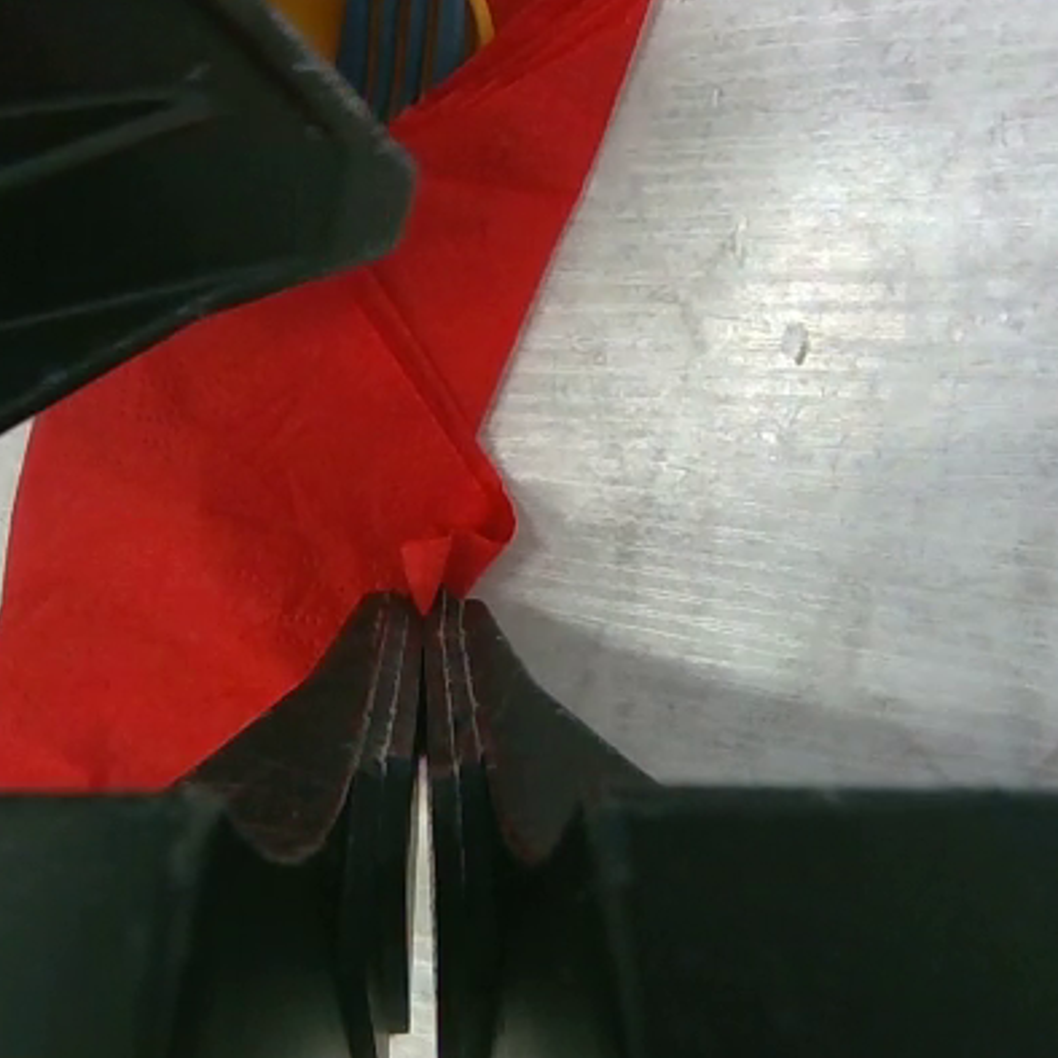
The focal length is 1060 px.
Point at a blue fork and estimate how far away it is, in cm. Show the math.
Position in the image: (398, 25)
Endpoints: (345, 1), (465, 13)
Size in pixels = sqrt((465 - 345)^2 + (13 - 1)^2) = 121 px
Actual size: about 1.6 cm
Depth = focal length * actual size / size in pixels = 1060 * 1.6 / 121 = 14.0 cm
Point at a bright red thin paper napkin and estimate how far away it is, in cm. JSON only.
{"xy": [280, 468], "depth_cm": 15.1}
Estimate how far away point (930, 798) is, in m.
0.034
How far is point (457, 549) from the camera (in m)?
0.149
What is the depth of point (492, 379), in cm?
15.3
